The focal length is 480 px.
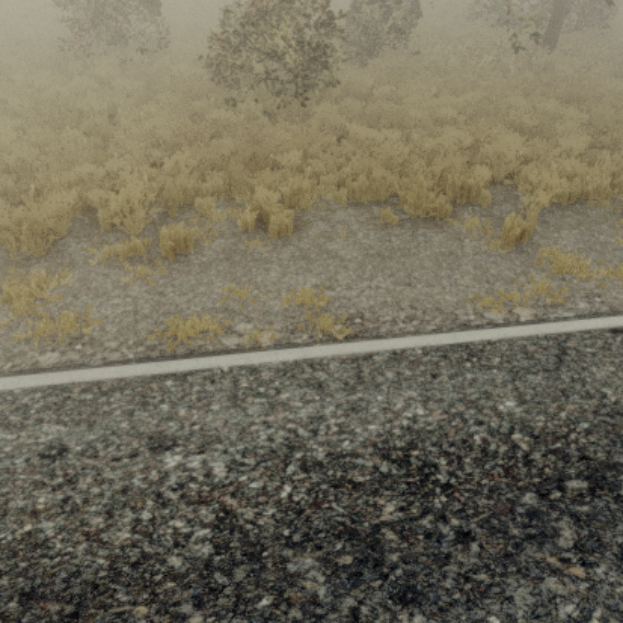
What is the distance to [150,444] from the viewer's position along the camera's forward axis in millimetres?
3929

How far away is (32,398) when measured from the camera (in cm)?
423

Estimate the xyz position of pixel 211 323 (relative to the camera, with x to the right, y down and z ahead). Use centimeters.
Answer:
(-108, 10, 518)

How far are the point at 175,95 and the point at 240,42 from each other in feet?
6.55

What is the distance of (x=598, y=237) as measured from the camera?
23.2ft

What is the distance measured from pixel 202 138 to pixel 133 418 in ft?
20.2

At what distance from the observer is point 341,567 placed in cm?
330

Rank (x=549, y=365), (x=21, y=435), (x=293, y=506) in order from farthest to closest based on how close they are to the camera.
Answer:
1. (x=549, y=365)
2. (x=21, y=435)
3. (x=293, y=506)

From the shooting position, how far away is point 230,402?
4.30 meters

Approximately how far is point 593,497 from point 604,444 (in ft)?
1.81

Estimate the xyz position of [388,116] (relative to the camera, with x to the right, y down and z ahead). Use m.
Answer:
(1.71, -4.38, 10.44)

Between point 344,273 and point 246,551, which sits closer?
point 246,551

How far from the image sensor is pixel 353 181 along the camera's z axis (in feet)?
27.3

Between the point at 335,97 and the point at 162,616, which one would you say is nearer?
the point at 162,616

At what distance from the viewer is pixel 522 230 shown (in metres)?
6.72

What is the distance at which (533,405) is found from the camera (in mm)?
4427

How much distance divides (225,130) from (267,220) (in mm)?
3720

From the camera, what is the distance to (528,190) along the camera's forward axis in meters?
7.63

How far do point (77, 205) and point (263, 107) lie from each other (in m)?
6.06

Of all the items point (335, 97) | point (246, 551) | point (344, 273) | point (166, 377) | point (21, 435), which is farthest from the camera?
point (335, 97)

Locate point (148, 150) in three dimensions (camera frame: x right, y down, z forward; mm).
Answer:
(-2956, -2941, 8331)

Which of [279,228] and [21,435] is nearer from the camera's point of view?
[21,435]

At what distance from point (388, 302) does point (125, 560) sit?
12.0 ft
